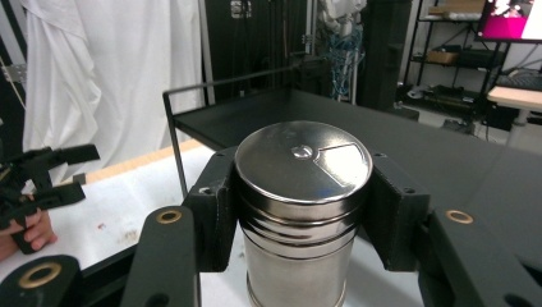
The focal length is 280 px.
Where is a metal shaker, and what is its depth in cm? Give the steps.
Pixel: (303, 163)
Edges: (239, 214), (359, 214)
Span in the image = 359 - 239 = 120 px
True span ~ 3.6 cm
Distance = focal length * true span / span in the image = 280 * 3.6 / 120 = 8.4 cm
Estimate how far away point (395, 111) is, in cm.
174.5
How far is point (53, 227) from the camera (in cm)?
38.8
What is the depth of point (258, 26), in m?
1.970
